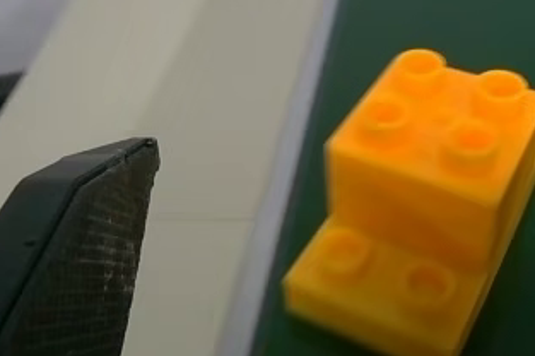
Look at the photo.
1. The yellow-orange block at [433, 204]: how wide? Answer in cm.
Around 3.1 cm.
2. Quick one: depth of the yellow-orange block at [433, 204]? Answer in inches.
Around 4.3 in.
